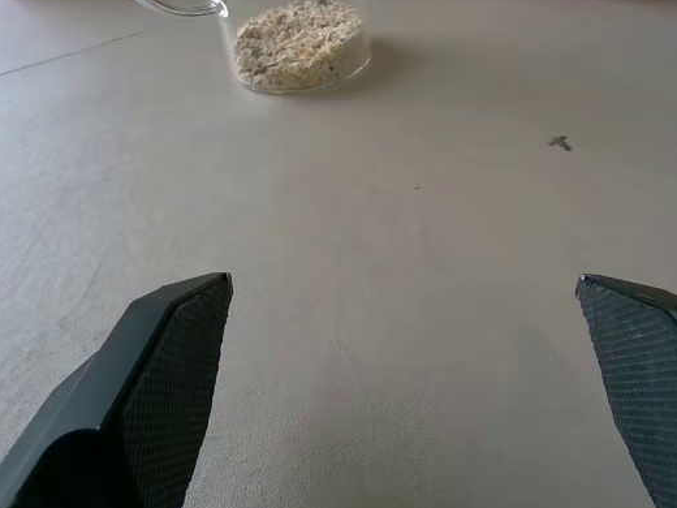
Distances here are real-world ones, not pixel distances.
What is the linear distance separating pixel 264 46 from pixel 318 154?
0.074m

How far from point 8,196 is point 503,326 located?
0.166 metres

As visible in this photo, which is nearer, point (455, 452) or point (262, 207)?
point (455, 452)

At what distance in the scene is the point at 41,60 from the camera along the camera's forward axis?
25.6cm

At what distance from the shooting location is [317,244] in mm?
147

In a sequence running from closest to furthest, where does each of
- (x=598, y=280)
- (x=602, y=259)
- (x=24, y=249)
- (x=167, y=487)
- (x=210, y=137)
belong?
(x=167, y=487) < (x=598, y=280) < (x=602, y=259) < (x=24, y=249) < (x=210, y=137)

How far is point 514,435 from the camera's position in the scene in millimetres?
103

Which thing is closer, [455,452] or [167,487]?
[167,487]

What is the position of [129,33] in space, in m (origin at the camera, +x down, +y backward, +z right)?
(-0.116, -0.271, -0.109)

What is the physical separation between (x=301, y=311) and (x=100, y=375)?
2.69 inches

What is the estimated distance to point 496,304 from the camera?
0.416ft

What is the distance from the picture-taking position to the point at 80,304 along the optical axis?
0.454 feet

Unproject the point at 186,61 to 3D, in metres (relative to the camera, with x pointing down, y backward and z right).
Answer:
(-0.089, -0.241, -0.070)

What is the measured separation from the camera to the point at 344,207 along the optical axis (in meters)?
0.158

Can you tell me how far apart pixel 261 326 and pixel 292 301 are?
0.011 meters

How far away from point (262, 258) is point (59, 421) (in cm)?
8.8

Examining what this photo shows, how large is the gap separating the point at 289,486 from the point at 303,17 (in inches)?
7.67

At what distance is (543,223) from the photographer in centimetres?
14.5

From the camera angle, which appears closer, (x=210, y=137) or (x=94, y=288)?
(x=94, y=288)

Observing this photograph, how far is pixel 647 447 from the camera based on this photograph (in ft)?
0.259

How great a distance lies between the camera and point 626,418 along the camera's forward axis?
86 millimetres

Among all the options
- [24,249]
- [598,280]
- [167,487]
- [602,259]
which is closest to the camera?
[167,487]

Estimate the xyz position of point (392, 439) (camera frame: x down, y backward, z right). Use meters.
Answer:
(0.038, -0.105, 0.011)
